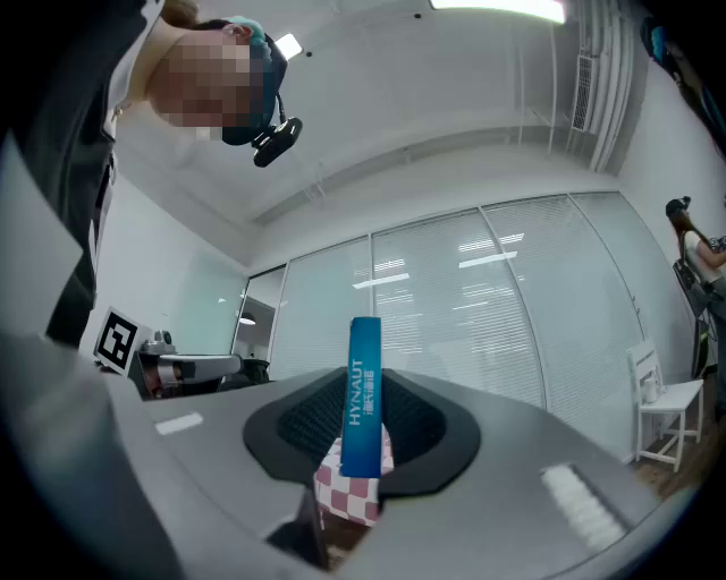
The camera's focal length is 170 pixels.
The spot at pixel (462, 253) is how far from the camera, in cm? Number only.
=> 125.2
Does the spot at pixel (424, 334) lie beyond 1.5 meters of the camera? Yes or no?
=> No
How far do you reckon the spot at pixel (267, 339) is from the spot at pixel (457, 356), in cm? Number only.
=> 191.1
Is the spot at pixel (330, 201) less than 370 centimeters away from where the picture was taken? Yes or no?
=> Yes
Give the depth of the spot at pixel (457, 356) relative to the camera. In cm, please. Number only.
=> 96.6
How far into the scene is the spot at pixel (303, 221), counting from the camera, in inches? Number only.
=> 93.6
